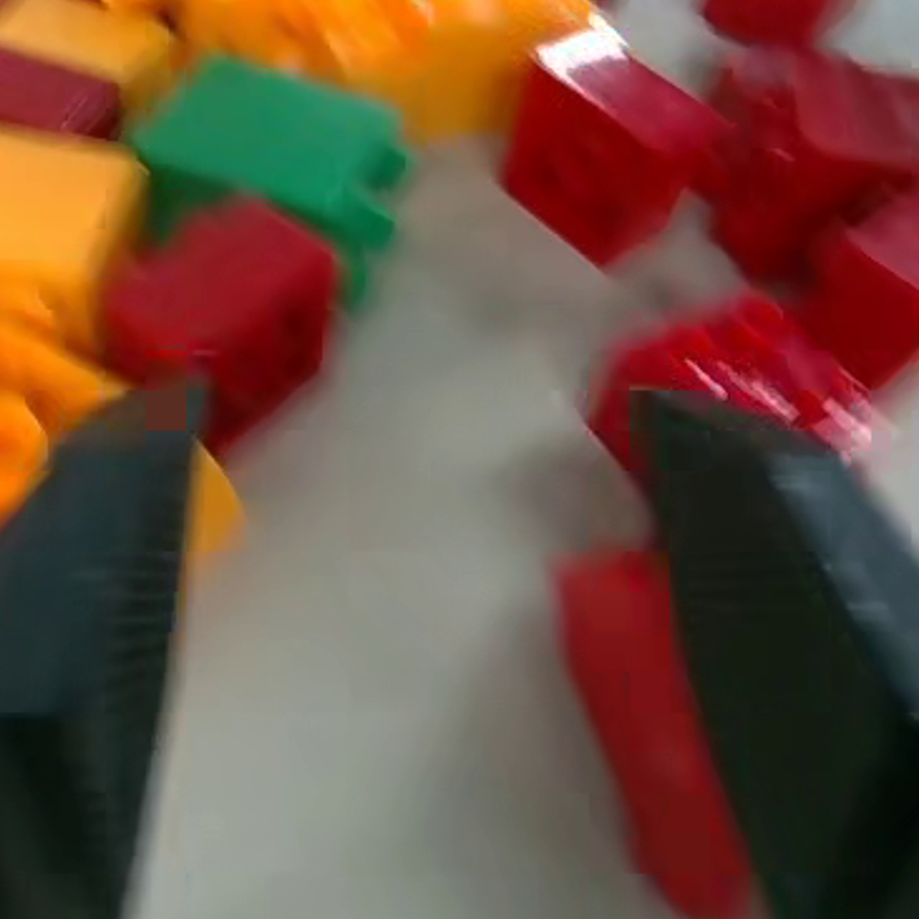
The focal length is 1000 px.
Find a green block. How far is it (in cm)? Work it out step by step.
Position in the image: (250, 129)
Endpoints: (140, 123), (392, 213)
Size in pixels = sqrt((392 - 140)**2 + (213 - 123)**2) = 268 px
Real size ~ 4.7 cm
Depth = focal length * real size / size in pixels = 1000 * 4.7 / 268 = 17.5 cm
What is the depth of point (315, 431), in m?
0.167
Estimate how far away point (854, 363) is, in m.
0.171
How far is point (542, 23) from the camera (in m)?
0.202
